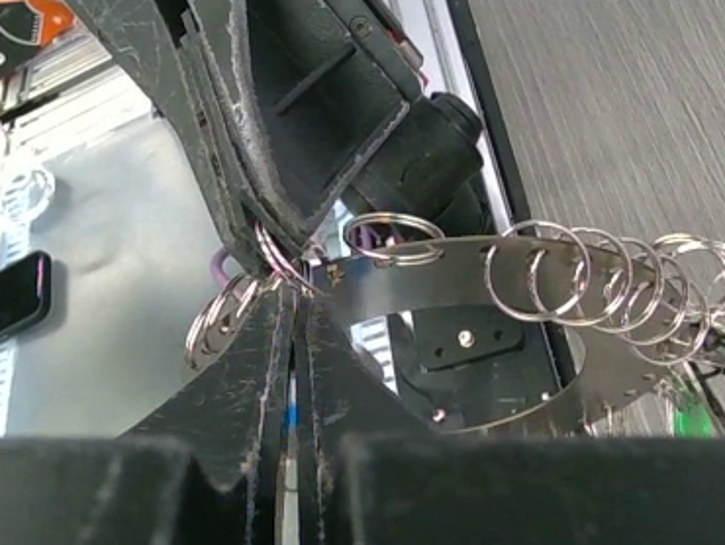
1. Let me know the depth of the surface at column 330, row 383. Answer in centimetres.
10.0
2. If I drew a straight line from the surface at column 330, row 383 to the surface at column 126, row 236, how long would it be in centimetres?
63.5
3. Is the surface at column 557, row 167 at less than 31cm from the camera? Write 1 for yes and 0 for no.
0
4. How far does the surface at column 528, row 402 lie from the point of view of this shot in centimetres?
47.8
5. Which sits closer to the camera, the surface at column 341, row 434 or the surface at column 163, row 140, in this frame?
surface at column 341, row 434
6. Is the surface at column 126, row 236 further away from the camera than the surface at column 428, row 544? Write 1 for yes and 0 for no.
1
